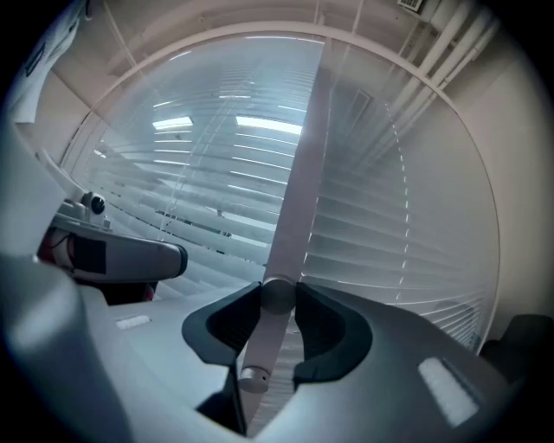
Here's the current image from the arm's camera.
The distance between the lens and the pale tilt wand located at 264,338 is 95 millimeters.
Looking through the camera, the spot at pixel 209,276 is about 142 millimeters away.
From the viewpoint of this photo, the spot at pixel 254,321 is 91 millimeters away.
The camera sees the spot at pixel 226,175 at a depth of 170 millimeters.
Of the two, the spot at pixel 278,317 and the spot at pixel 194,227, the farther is the spot at pixel 194,227.
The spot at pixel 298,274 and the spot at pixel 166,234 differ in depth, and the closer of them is the spot at pixel 298,274.
